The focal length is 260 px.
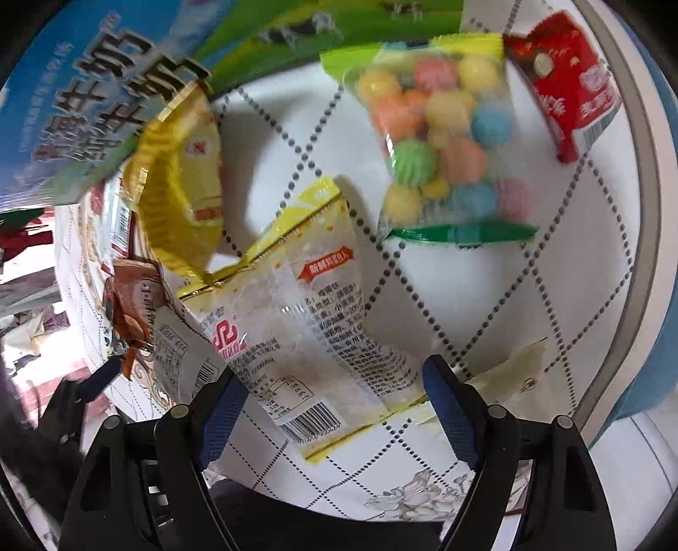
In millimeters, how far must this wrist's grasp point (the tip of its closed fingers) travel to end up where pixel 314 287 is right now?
39

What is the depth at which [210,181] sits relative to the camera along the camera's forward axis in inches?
4.70

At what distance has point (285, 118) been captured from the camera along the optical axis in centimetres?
11.6

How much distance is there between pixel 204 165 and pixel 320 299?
3.78 inches

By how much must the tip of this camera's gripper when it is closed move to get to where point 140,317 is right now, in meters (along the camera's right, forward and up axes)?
(-0.169, 0.048, 0.011)

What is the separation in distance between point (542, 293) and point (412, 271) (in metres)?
0.07

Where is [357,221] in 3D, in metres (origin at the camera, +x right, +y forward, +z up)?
(0.010, 0.125, 0.032)

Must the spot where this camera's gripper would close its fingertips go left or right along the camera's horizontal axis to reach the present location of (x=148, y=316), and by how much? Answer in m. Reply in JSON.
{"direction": "left", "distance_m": 0.158}

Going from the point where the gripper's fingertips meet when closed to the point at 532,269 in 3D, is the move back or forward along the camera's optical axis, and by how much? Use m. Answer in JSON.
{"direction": "back", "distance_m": 0.028}

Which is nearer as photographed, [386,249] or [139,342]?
[386,249]

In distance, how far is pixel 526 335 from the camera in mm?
110

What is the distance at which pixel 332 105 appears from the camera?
108mm

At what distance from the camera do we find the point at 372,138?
4.23 inches

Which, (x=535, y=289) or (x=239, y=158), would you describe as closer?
(x=535, y=289)

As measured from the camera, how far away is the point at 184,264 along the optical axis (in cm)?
11.4

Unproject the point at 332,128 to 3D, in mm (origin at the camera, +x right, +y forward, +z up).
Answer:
(-2, 111, 78)

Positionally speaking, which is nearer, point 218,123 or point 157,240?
point 157,240

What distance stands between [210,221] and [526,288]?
0.16m

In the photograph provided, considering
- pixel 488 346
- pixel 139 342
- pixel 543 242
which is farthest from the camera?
pixel 139 342

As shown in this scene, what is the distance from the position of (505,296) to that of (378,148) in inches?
3.67

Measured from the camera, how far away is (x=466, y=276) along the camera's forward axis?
113 millimetres

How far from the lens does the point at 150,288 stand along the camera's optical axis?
0.567 ft

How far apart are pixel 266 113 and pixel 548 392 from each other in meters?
0.23

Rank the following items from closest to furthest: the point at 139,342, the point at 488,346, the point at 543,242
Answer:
the point at 543,242 → the point at 488,346 → the point at 139,342

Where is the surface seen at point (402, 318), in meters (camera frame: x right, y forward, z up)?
(0.033, 0.129, -0.015)

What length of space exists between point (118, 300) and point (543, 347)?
0.32 meters

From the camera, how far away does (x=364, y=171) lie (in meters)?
0.11
